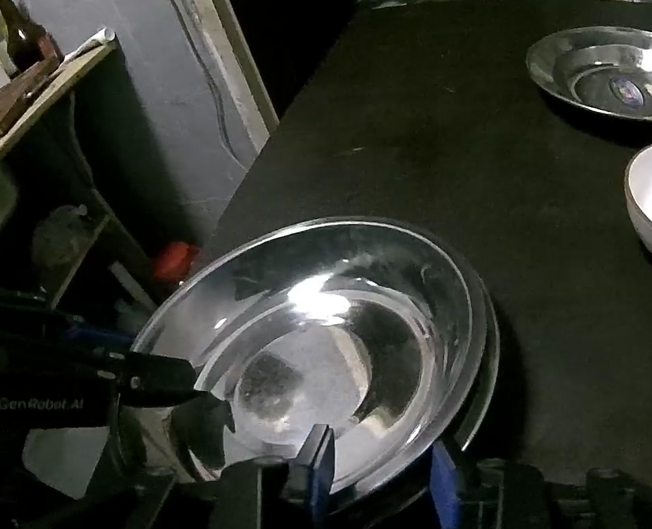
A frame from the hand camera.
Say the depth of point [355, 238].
232 mm.
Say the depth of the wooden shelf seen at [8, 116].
772 mm.
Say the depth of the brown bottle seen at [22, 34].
911 mm.
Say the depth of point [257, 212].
350 mm.
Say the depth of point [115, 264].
1315 mm.
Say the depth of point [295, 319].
233 mm.
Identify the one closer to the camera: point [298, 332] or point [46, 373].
Point [46, 373].
